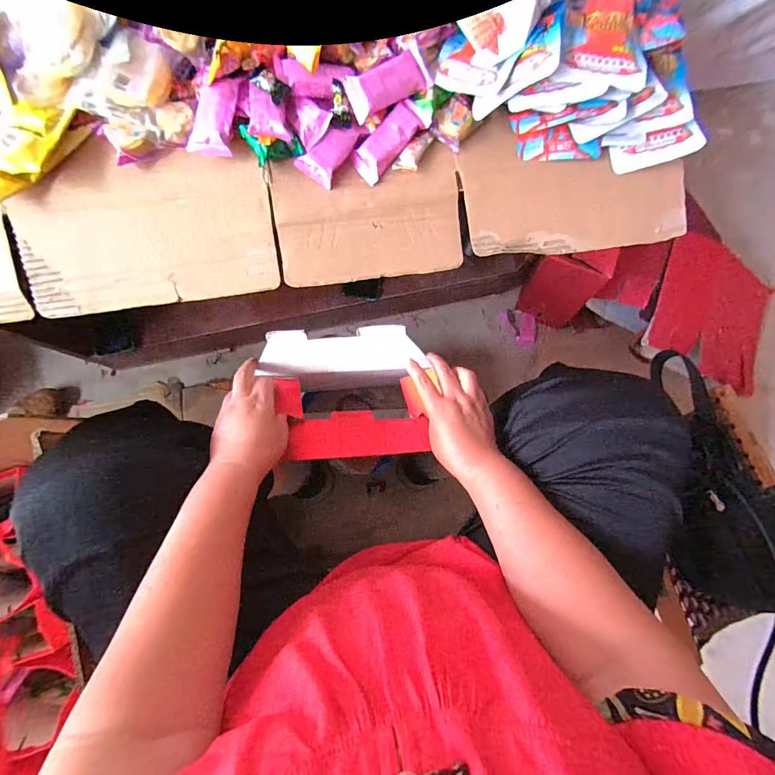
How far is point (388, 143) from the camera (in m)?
0.434
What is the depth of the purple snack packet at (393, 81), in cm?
42.5
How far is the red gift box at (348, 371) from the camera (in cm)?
51.9
